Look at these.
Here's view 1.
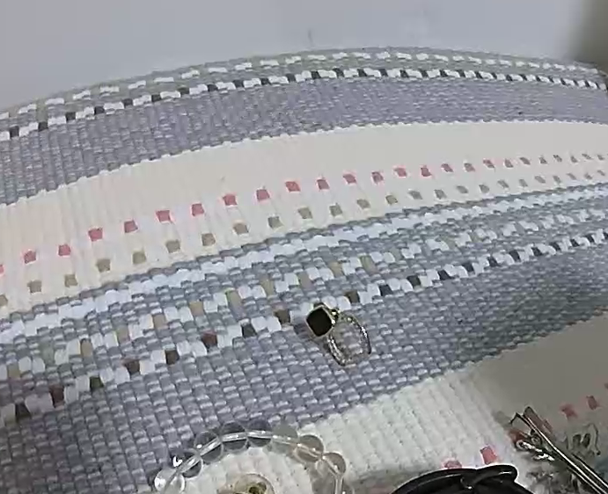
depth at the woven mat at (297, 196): 213 millimeters
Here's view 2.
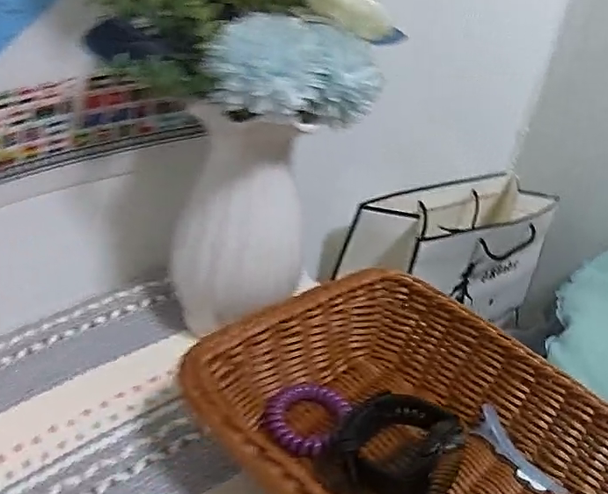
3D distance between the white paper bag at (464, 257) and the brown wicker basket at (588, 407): 293 millimeters
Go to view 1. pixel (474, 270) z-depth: 203 millimeters
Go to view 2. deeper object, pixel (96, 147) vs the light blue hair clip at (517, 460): pixel (96, 147)
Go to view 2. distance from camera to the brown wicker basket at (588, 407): 286 millimeters
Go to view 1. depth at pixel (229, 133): 229 millimeters
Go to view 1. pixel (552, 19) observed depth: 324 millimeters
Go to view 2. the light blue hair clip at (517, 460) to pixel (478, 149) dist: 503 millimeters
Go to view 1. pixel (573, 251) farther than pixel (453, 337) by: 43 millimeters
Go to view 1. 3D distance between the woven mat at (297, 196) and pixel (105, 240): 75 millimeters
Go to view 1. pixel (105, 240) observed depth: 186 millimeters
